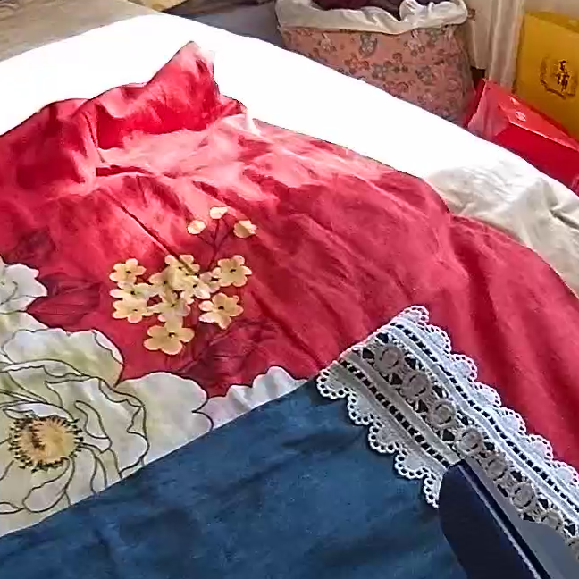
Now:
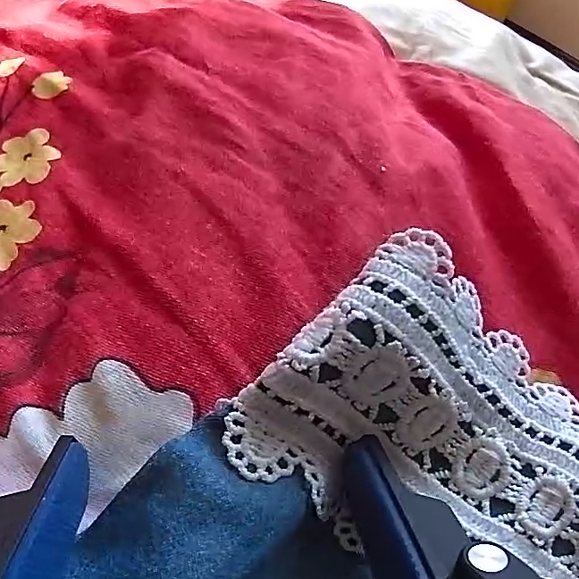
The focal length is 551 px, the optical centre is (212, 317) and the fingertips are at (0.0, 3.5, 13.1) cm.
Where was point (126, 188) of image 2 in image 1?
[285, 292]
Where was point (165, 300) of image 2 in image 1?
[302, 344]
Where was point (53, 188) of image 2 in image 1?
[248, 290]
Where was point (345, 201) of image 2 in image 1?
[391, 304]
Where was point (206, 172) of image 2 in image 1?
[326, 287]
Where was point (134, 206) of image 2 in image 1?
[289, 301]
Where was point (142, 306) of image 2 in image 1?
[291, 345]
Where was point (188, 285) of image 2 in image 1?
[312, 338]
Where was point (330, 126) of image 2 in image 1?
[391, 266]
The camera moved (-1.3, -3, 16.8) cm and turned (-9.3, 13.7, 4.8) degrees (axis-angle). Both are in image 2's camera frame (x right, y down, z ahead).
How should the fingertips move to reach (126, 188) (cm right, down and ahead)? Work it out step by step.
In image 1: (285, 292)
Lens distortion: too large to triangulate
Depth by eye ≈ 16.1 cm
Right of the camera ≈ -2.6 cm
Down from the camera ≈ -3.9 cm
From the fingertips = (right, down, depth) − fingertips = (-2.6, -3.9, 16.1) − (0.0, 3.5, 13.1) = (-2.6, -7.4, 3.0) cm
Would closing now pinch that exact spot? no
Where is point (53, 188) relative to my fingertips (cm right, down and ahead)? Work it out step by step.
In image 1: (248, 290)
Lens distortion: too large to triangulate
Depth by eye ≈ 17.0 cm
Right of the camera ≈ -5.2 cm
Down from the camera ≈ -4.2 cm
From the fingertips = (right, down, depth) − fingertips = (-5.2, -4.2, 17.0) − (0.0, 3.5, 13.1) = (-5.2, -7.7, 3.9) cm
Would closing now pinch that exact spot? no
